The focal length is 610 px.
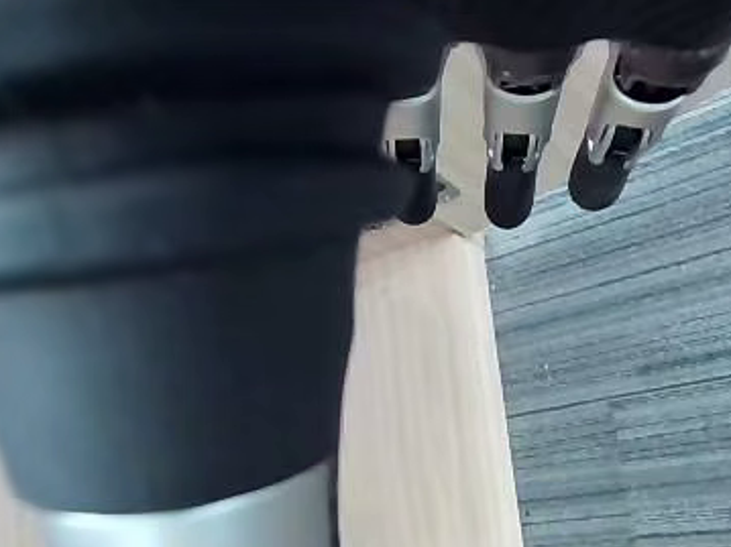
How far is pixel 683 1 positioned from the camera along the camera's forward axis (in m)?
0.083

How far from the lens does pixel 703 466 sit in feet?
1.695

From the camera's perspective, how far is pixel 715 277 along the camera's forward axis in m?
0.549

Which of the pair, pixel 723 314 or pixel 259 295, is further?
pixel 723 314

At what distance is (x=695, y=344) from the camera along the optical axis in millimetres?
545

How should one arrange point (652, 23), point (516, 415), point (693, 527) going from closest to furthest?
point (652, 23) < point (693, 527) < point (516, 415)

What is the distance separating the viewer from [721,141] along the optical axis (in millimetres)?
574

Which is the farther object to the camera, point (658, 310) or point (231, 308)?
point (658, 310)

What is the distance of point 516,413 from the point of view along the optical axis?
640 mm

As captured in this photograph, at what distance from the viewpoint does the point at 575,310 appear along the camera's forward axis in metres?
0.626

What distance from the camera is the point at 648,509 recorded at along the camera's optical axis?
0.535 metres

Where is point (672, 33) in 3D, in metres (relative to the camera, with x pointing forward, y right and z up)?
(0.089, 0.044, 0.034)

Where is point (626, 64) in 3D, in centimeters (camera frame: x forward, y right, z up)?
(12.6, 5.2, 4.2)

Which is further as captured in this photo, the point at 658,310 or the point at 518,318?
the point at 518,318

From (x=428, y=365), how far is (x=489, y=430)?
97 millimetres

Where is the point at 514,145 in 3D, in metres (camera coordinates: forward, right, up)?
(0.190, 0.045, 0.038)

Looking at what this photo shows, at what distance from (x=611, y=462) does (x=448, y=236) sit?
0.292m

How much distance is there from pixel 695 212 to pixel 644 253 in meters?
0.058

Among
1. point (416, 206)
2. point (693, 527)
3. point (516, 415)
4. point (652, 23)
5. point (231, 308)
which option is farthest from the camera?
point (516, 415)

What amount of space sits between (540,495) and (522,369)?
0.443 ft

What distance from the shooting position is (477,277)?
67.1cm

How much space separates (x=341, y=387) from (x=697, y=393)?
0.570m

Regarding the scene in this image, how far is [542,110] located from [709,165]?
500 mm
